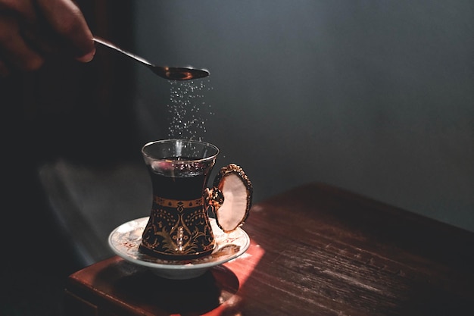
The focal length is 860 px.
the saucer at (176, 268) maximum length (millimeters)	103
the spoon camera depth (millimeters)	723
the glass rim tip-to-tip length (millimeters)	61
the glass rim distance from lens (millimeters)	697
